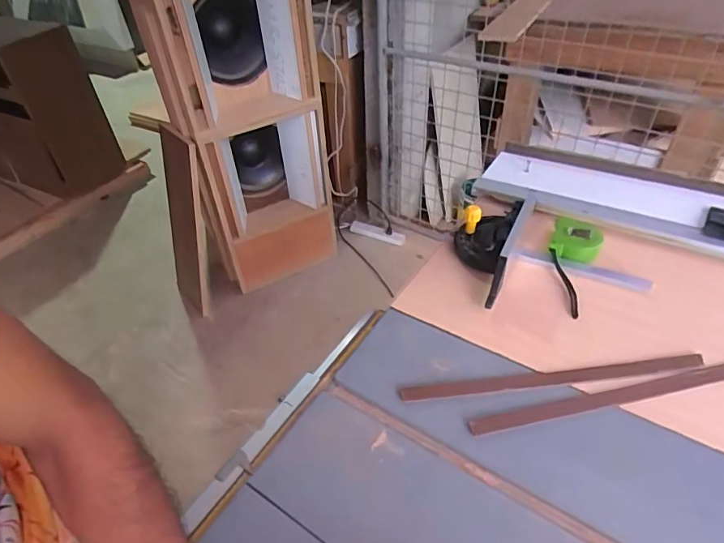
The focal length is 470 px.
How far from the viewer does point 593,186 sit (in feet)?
2.908

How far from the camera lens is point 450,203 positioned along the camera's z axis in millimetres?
1783

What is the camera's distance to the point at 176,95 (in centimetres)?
132.7

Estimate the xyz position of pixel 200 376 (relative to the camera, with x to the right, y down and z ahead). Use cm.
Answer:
(-55.4, 36.0, 158.0)

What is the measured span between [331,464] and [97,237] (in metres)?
2.016

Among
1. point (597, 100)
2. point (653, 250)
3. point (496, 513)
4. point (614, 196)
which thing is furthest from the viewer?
point (597, 100)

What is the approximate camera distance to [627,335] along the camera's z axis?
25.98 inches

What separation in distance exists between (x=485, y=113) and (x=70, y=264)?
186.2 centimetres

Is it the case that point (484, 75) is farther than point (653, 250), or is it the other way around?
point (484, 75)

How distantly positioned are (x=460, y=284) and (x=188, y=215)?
4.174 feet

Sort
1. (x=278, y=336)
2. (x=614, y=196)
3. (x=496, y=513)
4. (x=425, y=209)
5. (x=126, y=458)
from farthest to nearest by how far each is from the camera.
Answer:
(x=425, y=209) > (x=278, y=336) > (x=614, y=196) > (x=496, y=513) > (x=126, y=458)

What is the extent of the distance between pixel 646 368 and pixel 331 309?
1.219 metres

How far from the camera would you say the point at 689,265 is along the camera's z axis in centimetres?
74.4

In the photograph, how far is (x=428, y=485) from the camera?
1.807 ft

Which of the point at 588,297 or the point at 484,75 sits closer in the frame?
the point at 588,297

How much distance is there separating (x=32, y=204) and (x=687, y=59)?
8.093 ft

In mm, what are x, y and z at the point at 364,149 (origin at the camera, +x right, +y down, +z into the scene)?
(6, -489, 1896)

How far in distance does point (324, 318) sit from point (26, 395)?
4.641 ft

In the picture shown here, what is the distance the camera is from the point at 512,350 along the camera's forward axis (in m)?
0.658

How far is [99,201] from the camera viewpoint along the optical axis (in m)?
2.201

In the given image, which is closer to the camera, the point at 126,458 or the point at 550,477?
the point at 126,458

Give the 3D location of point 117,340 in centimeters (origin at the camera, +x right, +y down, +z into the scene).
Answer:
(-91.4, 25.9, 169.9)

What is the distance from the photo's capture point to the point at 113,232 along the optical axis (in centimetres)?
216.2
